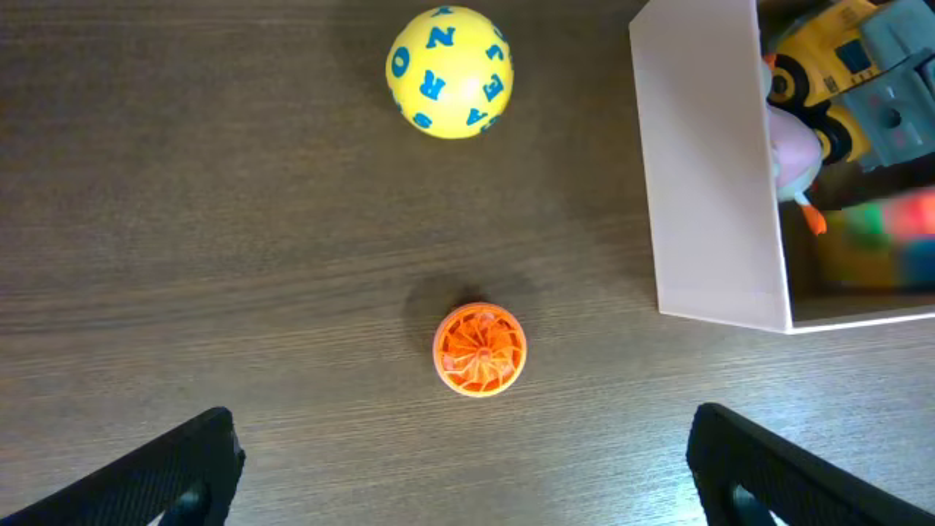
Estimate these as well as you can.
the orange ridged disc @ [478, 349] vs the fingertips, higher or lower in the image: higher
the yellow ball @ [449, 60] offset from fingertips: 0.9cm left; 6.0cm up; 17.3cm forward
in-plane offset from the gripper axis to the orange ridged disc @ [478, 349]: 0.5cm right; 8.3cm down
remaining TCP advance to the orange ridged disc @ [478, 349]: 14.0cm
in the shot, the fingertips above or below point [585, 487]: above
